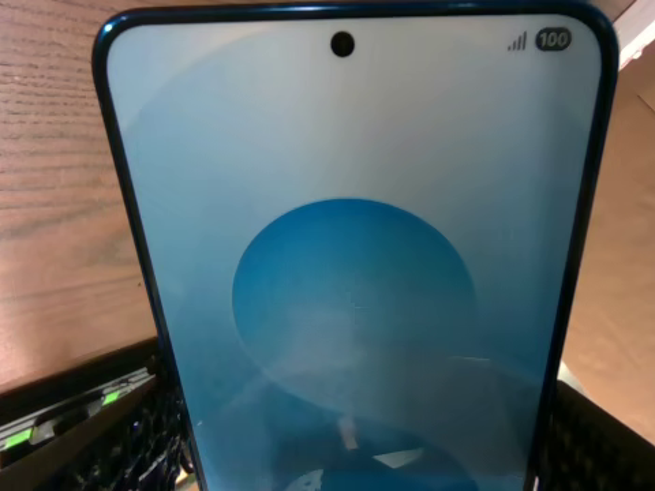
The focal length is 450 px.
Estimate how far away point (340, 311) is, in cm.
7.9
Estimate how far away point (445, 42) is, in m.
0.061
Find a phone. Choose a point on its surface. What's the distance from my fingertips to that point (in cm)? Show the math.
Where the fingertips would meet: pixel (358, 403), depth ≈ 9.5 cm
Phone: pixel (358, 142), depth ≈ 6.7 cm
Forward = object depth − fingertip depth = 6.7 − 9.5 = -2.8 cm
Right of the fingertips ≈ 0.0 cm
Down from the fingertips ≈ -5.0 cm
Distance = √(forward² + right² + down²) = √((-2.8)² + 0.0² + (-5.0)²) = 5.7 cm
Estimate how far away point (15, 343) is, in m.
0.248
